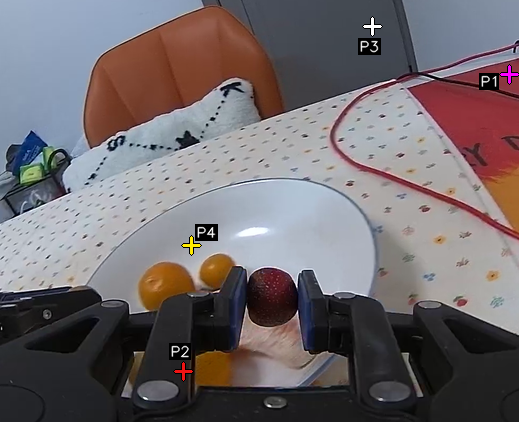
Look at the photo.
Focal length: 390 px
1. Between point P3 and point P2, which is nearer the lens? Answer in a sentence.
The nearer one is point P2.
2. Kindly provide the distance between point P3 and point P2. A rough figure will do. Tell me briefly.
Looks like 1913 mm.
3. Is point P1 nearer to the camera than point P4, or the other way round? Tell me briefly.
Looks like point P4.
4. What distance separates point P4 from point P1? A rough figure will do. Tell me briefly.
~406 mm
